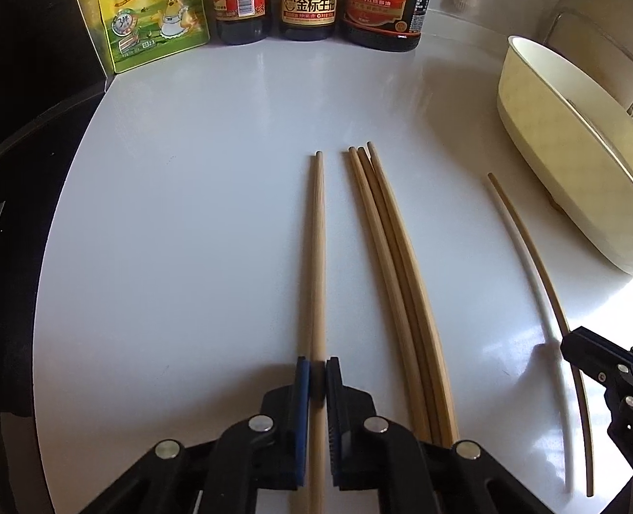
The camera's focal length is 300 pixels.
(1) Please report the distance between the lens and the spot at x=257, y=408. Answer in millimeters. No need to be exact.
Solution: That's 119 mm.
(2) I'm wondering how far the spot at x=207, y=382 is from the spot at x=280, y=466. Answer in millimeters. No need to be exact.
Solution: About 74 mm apart.
(3) Which one is closer up, the spot at x=207, y=382 or the spot at x=280, y=466?
Solution: The spot at x=280, y=466 is closest.
(4) For this image, determine the depth of the spot at x=130, y=405. Answer in millimeters. No need to be exact.
Solution: Its depth is about 113 mm.
(5) Which has more distance from the camera: the spot at x=175, y=125 or the spot at x=285, y=504?
Solution: The spot at x=175, y=125 is deeper.
(6) For the log: distance between the spot at x=285, y=504 and the spot at x=175, y=125 (millimeters)? No need to be exact.
Solution: The distance is about 259 mm.
(7) Tell me how far into the scene the spot at x=371, y=501 sits, measured from the camera. Answer in millimeters. No need to be exact.
Solution: That's 100 mm.
